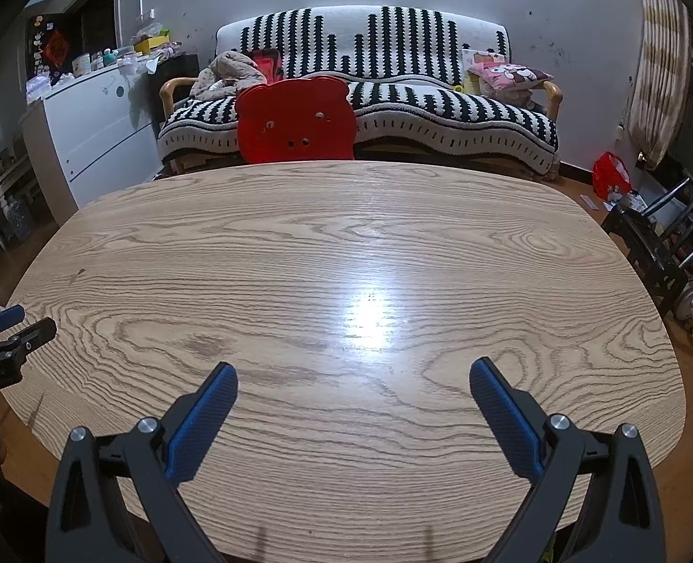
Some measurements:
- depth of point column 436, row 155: 91.5 cm
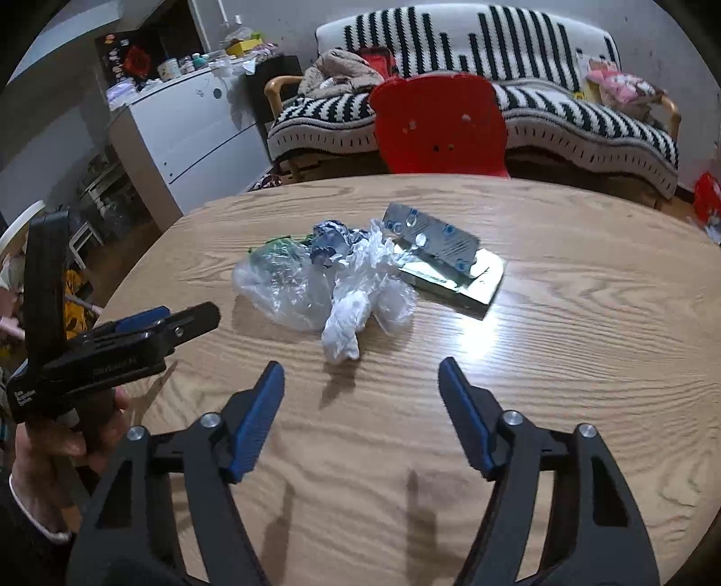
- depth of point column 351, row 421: 17.6 cm
